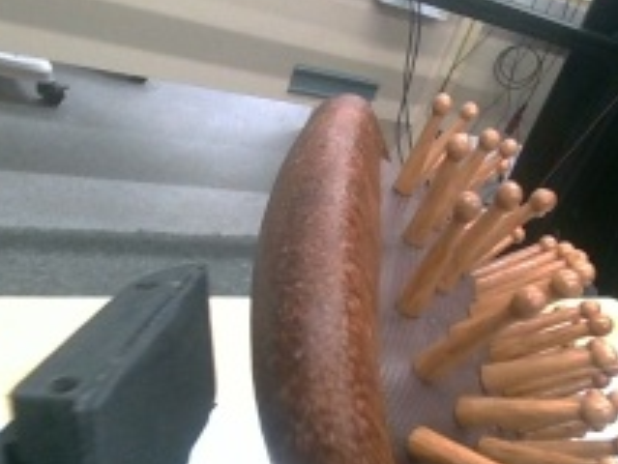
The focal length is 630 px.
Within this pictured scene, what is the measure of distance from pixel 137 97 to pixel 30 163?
49.8 centimetres

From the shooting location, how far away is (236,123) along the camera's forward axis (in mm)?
1997

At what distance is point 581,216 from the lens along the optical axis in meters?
1.357

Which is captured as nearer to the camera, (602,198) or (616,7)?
(616,7)

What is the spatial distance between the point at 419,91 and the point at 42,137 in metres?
0.918

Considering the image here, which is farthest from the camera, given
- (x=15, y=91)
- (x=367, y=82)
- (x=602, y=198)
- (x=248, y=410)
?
(x=15, y=91)

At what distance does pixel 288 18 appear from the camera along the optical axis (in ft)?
4.319

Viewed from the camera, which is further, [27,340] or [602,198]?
[602,198]

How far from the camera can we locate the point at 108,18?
48.40 inches

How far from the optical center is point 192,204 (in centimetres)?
157.8

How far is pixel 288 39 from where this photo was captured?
1.346 metres

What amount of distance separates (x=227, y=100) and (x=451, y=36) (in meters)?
0.897

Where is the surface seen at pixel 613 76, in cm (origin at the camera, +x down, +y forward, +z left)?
(-31.6, 122.2, -61.6)

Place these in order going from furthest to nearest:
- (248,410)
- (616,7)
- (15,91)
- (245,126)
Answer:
(245,126) > (15,91) > (616,7) > (248,410)

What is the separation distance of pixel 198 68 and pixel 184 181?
0.387m

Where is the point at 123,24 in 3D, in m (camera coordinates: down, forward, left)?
(-0.385, 1.240, 0.340)

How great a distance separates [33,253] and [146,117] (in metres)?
0.683

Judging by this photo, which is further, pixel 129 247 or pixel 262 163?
pixel 262 163

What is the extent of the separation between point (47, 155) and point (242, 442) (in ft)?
4.695

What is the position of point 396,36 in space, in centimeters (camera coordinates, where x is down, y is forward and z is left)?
(-43.3, 140.2, -19.6)

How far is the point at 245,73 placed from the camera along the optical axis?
137.5cm

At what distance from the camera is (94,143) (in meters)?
1.667

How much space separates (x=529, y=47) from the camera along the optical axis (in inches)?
59.52
